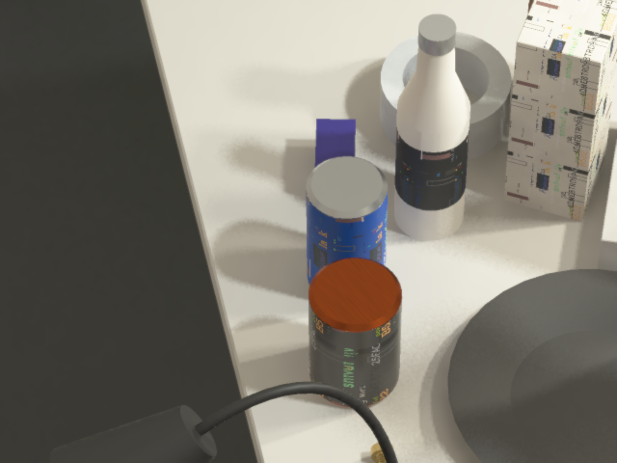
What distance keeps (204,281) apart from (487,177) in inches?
29.98

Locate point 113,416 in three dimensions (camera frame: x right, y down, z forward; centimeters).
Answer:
(-21.4, 20.2, 284.9)

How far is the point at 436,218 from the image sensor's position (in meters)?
2.20

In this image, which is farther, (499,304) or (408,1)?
(408,1)

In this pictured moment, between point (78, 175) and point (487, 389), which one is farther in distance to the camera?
point (78, 175)

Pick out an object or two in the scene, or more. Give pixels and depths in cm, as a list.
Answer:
- can (355,328): 202.6 cm

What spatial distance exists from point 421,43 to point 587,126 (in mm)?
171

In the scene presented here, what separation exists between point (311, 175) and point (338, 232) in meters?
0.05

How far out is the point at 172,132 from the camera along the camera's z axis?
311.0 cm

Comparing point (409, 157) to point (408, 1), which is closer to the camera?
point (409, 157)

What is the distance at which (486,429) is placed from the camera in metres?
2.08

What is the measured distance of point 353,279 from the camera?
2054 millimetres

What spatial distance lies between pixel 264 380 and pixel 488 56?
14.71 inches

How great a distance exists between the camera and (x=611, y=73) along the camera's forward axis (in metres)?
2.16

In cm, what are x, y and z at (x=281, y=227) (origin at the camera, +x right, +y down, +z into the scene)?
(-2.4, -0.4, 223.0)

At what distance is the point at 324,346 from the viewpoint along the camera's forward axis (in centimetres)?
205.7

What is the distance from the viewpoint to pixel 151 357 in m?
2.90

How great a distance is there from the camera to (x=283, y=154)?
7.487ft
